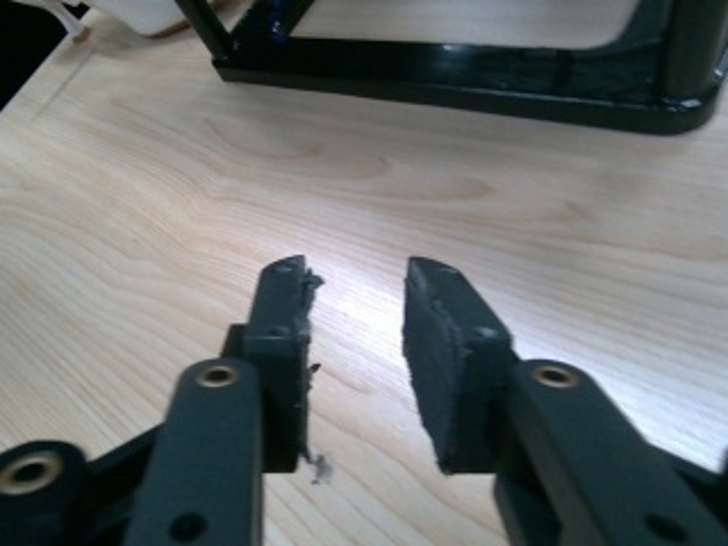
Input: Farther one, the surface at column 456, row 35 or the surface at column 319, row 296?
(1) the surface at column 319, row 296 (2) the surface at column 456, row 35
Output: 2
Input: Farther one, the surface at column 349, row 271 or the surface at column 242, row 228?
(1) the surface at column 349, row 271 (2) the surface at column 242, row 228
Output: 2
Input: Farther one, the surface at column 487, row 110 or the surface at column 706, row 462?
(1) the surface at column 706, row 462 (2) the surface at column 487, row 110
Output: 2
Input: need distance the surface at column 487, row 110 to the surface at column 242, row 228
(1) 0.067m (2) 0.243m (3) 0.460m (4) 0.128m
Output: 4
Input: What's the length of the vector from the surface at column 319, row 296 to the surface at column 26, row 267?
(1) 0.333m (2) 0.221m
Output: 2
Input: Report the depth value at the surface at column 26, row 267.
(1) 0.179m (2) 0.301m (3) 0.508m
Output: 2
